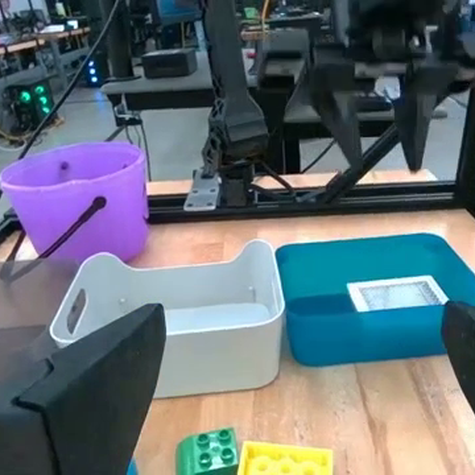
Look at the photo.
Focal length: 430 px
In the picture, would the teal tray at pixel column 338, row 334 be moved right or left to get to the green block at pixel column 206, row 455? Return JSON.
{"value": "left"}
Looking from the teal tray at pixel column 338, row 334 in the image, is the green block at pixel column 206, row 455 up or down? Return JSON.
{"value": "down"}
